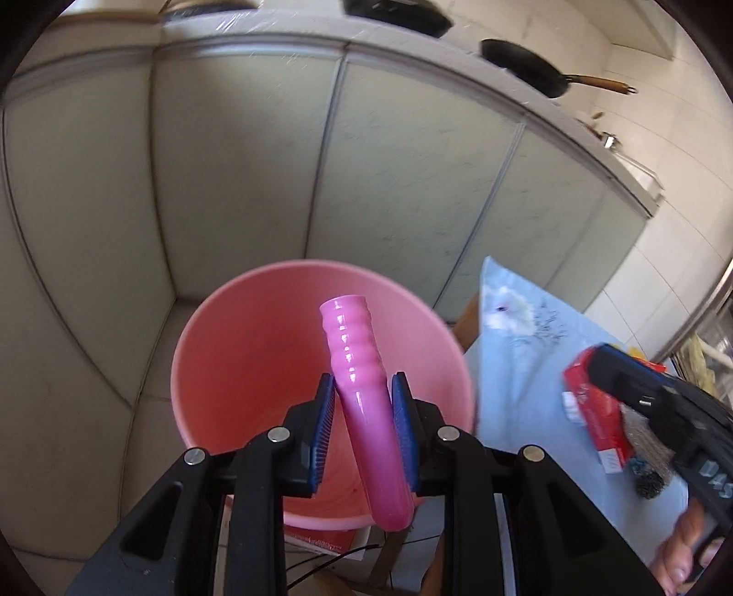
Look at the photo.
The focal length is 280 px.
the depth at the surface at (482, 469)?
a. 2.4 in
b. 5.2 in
a. 2.4 in
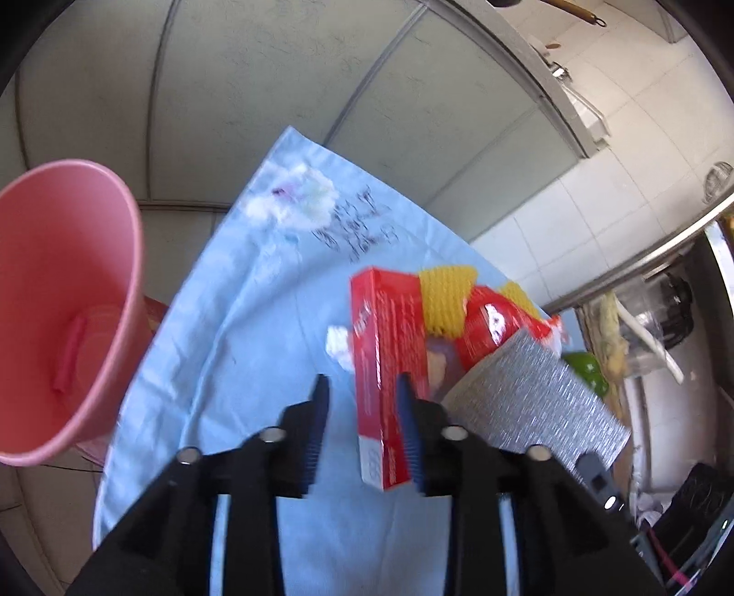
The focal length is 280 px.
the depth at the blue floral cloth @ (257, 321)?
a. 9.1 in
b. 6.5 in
b. 6.5 in
